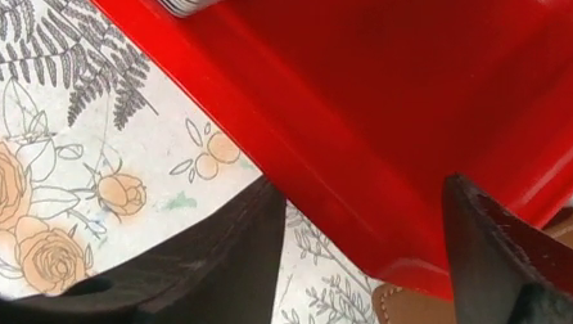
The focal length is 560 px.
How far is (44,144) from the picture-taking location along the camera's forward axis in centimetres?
22.7

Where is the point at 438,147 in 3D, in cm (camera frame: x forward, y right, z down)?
(19.7, 5.6, -0.5)

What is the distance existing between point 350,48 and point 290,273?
88mm

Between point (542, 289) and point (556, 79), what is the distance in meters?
0.138

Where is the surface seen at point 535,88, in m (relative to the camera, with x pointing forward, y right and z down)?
(0.187, 0.089, -0.026)

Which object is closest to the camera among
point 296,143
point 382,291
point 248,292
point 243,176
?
point 248,292

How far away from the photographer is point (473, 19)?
0.617 ft

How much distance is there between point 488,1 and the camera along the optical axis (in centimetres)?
18.6

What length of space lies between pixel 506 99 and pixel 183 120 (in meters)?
0.120

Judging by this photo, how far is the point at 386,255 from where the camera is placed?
0.133 metres

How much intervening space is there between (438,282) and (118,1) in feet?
0.338

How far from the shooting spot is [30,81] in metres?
0.224

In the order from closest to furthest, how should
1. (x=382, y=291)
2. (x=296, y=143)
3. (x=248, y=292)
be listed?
(x=248, y=292), (x=296, y=143), (x=382, y=291)

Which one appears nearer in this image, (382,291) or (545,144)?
(545,144)

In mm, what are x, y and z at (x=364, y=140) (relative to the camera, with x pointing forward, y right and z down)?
(202, 29, -8)

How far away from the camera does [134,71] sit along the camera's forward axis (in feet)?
0.708

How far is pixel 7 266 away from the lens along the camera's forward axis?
238 mm

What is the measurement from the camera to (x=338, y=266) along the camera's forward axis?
8.41 inches

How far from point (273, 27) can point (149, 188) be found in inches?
3.05

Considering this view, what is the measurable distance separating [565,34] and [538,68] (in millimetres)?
15

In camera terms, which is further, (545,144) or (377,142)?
(377,142)

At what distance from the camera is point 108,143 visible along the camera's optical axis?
0.729ft

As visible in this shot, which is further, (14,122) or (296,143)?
(14,122)
